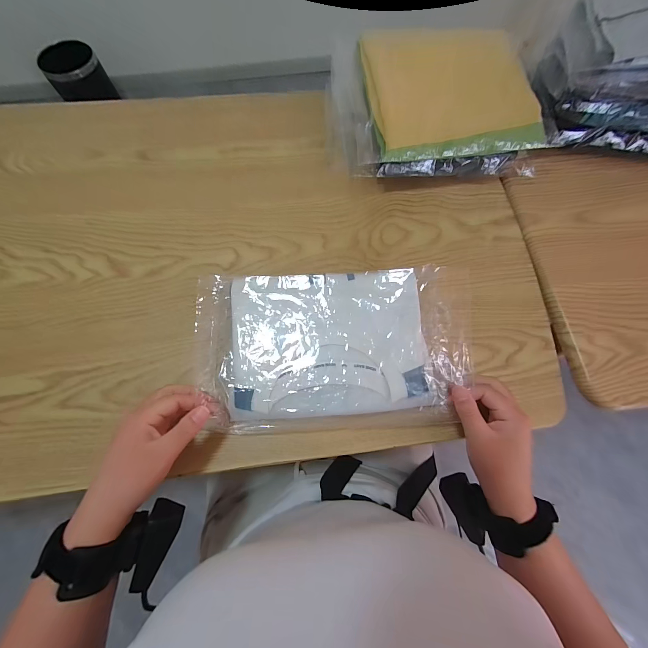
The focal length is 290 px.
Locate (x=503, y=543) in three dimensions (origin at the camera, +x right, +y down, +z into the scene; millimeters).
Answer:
(174, 213, 281)

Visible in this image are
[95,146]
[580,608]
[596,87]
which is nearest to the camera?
[580,608]

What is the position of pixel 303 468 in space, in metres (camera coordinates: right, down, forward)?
(-0.032, 0.226, 0.451)

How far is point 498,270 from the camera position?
1.335 ft

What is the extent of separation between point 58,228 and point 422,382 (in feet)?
1.75

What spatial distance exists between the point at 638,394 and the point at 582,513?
1017 millimetres

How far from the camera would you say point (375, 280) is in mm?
347

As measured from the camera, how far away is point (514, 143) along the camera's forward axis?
1.327 ft

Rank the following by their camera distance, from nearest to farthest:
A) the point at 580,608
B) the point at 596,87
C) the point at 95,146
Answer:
the point at 580,608 → the point at 596,87 → the point at 95,146

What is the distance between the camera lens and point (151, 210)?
1.389ft

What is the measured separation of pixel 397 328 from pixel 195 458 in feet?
0.89

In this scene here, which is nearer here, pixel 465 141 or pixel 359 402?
pixel 359 402

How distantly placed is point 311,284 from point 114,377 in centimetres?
26.0

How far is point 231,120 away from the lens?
1.649ft

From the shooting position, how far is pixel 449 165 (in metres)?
0.42

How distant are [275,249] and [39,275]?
1.029 ft

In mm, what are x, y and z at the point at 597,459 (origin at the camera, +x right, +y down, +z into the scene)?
(982, 485, 1039)

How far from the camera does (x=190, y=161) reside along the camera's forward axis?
0.46m

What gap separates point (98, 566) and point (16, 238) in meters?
0.43

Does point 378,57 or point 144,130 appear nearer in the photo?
point 378,57

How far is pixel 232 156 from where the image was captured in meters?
0.47

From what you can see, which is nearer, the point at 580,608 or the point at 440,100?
the point at 580,608

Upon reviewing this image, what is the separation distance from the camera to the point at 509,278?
403mm
